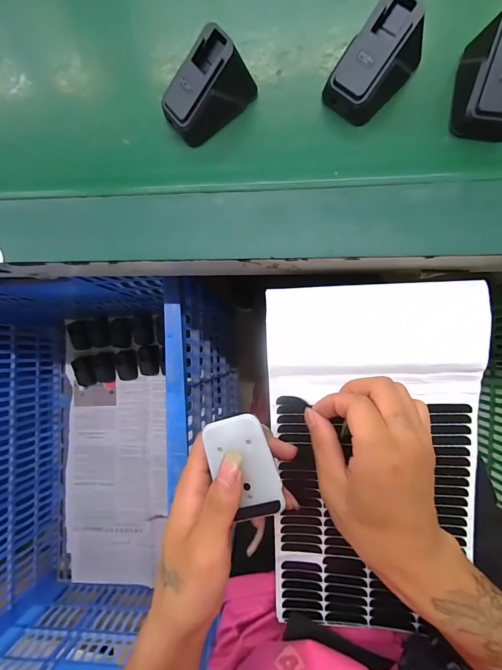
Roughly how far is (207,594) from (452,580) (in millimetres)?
159

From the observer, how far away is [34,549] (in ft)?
2.292

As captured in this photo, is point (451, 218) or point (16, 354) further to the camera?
point (16, 354)

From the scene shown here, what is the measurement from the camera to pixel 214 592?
202mm

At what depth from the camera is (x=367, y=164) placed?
0.241 metres

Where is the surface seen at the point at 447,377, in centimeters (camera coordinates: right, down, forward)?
(15.4, 3.4, 25.5)

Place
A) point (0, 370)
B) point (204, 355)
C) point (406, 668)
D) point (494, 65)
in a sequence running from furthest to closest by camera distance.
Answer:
1. point (0, 370)
2. point (204, 355)
3. point (406, 668)
4. point (494, 65)

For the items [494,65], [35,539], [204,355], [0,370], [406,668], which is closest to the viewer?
[494,65]

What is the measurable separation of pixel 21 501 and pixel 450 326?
2.735 feet

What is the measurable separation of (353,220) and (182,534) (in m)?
0.243

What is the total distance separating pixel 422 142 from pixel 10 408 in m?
0.787

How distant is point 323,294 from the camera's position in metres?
0.270

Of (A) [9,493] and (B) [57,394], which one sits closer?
(A) [9,493]

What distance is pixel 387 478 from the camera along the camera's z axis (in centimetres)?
19.9

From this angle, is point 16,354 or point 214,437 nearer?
point 214,437

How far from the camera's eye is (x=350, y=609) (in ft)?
0.964

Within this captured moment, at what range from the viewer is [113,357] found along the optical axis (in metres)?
0.732

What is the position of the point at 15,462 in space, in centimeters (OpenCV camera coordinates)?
(-47.9, 25.8, 65.9)

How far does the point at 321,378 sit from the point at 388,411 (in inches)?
2.46

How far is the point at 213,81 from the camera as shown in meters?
0.226

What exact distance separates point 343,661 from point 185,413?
238mm

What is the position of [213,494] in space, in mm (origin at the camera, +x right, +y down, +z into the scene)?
(-25, 104, 212)

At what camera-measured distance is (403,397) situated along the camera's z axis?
0.233m
